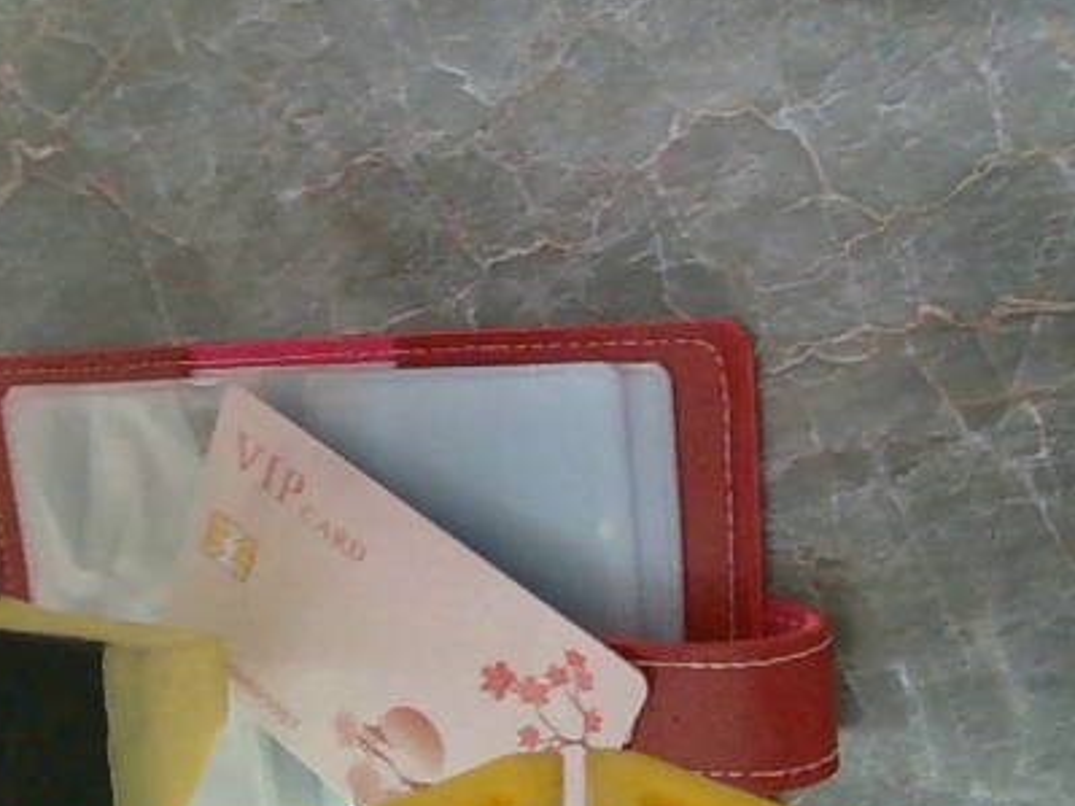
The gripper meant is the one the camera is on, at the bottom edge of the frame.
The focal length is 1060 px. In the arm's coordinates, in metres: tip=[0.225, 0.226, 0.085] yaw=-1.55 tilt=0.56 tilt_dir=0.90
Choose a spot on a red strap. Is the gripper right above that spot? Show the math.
Red strap: at (736, 713)
Going straight down, the gripper lands at: (770, 603)
Error right in the image ≈ -0.001 m
Error up in the image ≈ -0.011 m
Image right, in the arm's axes = (cos(yaw), sin(yaw)) = (cos(-1.55), sin(-1.55)) = (0.021, -1.000)
Image up, in the arm's axes = (-sin(yaw), cos(yaw)) = (1.000, 0.021)
Move = error right × image right + error up × image up = -0.001 × (0.021, -1.000) + (-0.011) × (1.000, 0.021) = (-0.011, 0.001) m
New position = tip + move = (0.225, 0.226) + (-0.011, 0.001) = (0.214, 0.227) m
Distance to move = √((-0.011)² + 0.001²) = 0.011 m
Lined up (within 0.02 m)? 0.011 < 0.02, so yes
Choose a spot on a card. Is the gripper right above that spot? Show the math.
Card: at (402, 664)
Going straight down, the gripper lands at: (770, 603)
Error right in the image ≈ -0.054 m
Error up in the image ≈ -0.013 m
Image right, in the arm's axes = (cos(yaw), sin(yaw)) = (cos(-1.55), sin(-1.55)) = (0.021, -1.000)
Image up, in the arm's axes = (-sin(yaw), cos(yaw)) = (1.000, 0.021)
Move = error right × image right + error up × image up = -0.054 × (0.021, -1.000) + (-0.013) × (1.000, 0.021) = (-0.014, 0.054) m
New position = tip + move = (0.225, 0.226) + (-0.014, 0.054) = (0.211, 0.280) m
Distance to move = √((-0.014)² + 0.054²) = 0.056 m
Lined up (within 0.02 m)? 0.056 ≥ 0.02, so no
